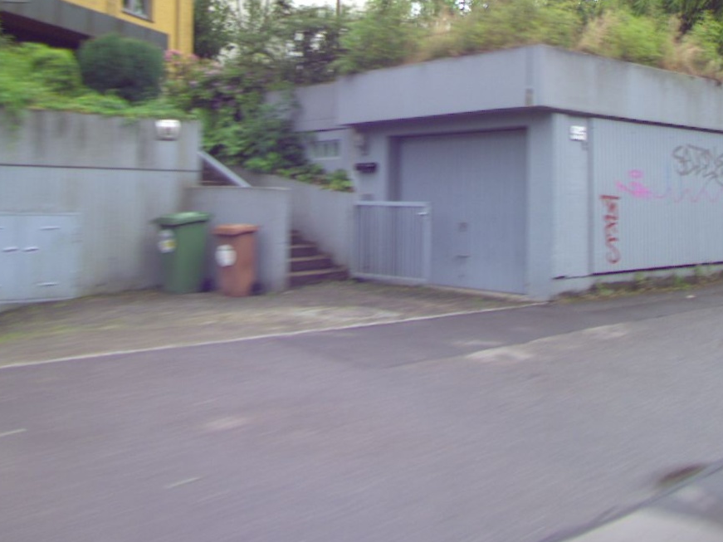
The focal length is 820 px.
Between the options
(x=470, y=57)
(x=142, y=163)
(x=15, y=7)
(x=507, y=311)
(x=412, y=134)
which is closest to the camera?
(x=507, y=311)

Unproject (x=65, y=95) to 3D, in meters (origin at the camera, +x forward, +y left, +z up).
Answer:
(10.78, 4.00, 2.28)

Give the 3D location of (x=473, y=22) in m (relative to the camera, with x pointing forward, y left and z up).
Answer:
(10.87, -1.50, 3.19)

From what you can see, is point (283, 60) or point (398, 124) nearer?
point (398, 124)

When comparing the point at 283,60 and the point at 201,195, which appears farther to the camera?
the point at 283,60

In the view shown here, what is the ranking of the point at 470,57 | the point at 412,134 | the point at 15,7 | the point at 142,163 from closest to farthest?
the point at 470,57, the point at 142,163, the point at 412,134, the point at 15,7

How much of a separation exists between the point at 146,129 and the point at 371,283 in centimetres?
384

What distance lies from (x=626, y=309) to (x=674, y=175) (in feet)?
10.6

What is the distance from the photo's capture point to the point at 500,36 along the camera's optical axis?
34.8 ft

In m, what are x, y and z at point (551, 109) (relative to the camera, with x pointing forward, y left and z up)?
(10.30, -2.36, 1.94)

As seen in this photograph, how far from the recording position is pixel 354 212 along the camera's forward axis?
12.4m

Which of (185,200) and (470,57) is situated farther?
(185,200)

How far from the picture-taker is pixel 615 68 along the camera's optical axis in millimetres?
10913

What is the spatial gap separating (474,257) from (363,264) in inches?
67.4

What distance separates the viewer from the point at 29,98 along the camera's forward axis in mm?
10537

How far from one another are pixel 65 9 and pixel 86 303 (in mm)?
6995

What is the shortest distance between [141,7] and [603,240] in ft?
46.4

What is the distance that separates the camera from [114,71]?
37.9 feet

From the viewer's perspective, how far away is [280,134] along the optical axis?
44.9 feet

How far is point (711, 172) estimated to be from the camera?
41.8 feet

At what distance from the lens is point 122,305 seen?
1006 cm

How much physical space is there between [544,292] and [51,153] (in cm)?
662

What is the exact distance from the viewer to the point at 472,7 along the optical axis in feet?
36.6
